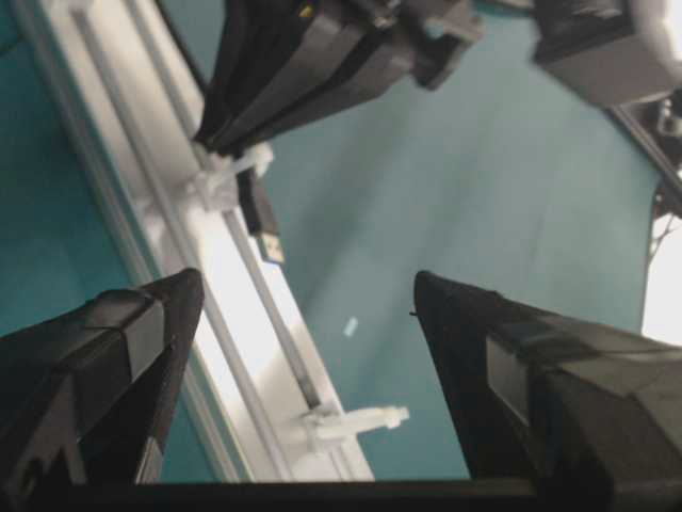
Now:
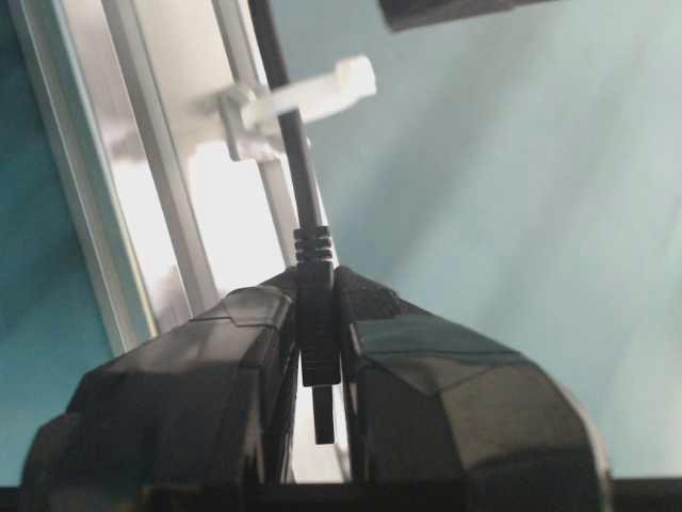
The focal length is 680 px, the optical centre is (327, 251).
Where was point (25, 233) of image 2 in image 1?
[97, 268]
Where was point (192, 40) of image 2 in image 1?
[175, 152]
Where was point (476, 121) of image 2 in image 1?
[369, 179]
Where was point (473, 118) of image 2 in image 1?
[366, 178]
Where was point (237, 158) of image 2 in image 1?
[208, 211]
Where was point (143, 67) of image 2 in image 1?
[151, 169]
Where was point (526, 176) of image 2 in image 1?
[413, 211]
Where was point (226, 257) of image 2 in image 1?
[210, 265]
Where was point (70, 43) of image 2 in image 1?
[112, 162]
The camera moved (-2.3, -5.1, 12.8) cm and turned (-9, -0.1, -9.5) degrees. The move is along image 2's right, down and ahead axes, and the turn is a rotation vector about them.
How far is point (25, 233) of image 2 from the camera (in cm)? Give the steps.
In image 1: (97, 268)
Lens distortion: small
With the camera's turn undone = (97, 268) rotated by (9, 0.1, 9.5) degrees = (105, 122)
Disparity in y = 122 - 233 = -111 px
Pixels from centre = 122 - 251 = -129 px
Depth = (focal length * move down - pixels from centre * move ahead) / disparity = (680 * (-5.1) - (-129) * 12.8) / (-111) = (-3468 - (-1651.2)) / (-111) = -1816.8 / (-111) = 16.4 cm
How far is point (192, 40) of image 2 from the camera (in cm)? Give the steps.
In image 1: (175, 152)
Lens distortion: small
With the camera's turn undone = (175, 152) rotated by (9, 0.1, 9.5) degrees = (199, 15)
Disparity in y = 15 - 40 = -25 px
Pixels from centre = 15 - 251 = -236 px
Depth = (focal length * move down - pixels from centre * move ahead) / disparity = (680 * (-5.1) - (-236) * 12.8) / (-25) = (-3468 - (-3020.8)) / (-25) = -447.2 / (-25) = 17.9 cm
